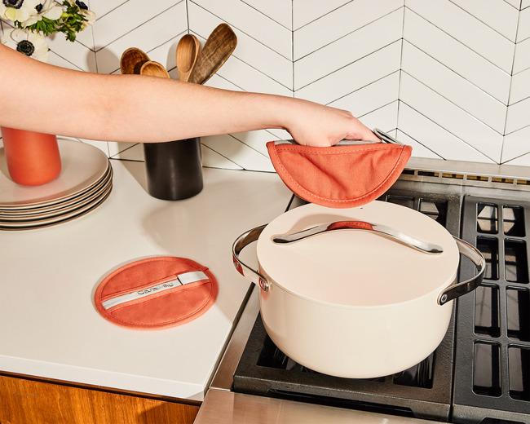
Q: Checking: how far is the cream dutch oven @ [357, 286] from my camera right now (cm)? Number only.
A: 114.1
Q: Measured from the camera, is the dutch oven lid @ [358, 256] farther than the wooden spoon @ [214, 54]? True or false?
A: False.
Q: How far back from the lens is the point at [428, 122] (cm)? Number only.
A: 169.7
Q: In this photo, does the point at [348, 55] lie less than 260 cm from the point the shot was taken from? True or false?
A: True.
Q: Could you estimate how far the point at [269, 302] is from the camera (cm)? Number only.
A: 119.6
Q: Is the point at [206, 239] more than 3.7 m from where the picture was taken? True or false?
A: False.
